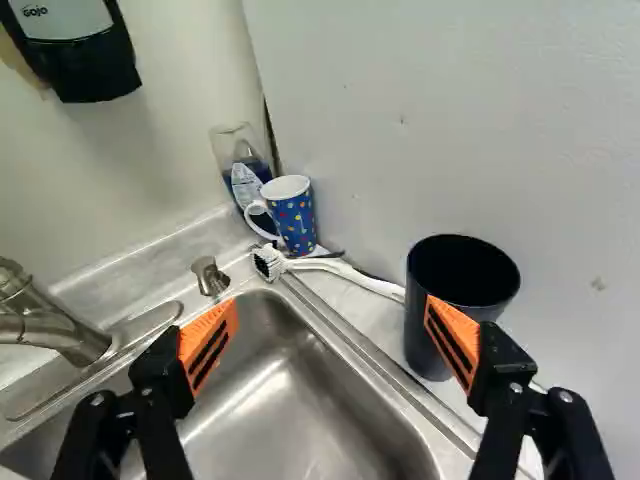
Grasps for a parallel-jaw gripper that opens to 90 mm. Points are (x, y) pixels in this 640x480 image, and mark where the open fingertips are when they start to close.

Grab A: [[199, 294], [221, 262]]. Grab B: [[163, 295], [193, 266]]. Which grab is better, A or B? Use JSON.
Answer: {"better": "A", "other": "misses"}

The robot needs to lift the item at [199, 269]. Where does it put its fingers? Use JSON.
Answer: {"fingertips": [[192, 288], [227, 267]]}

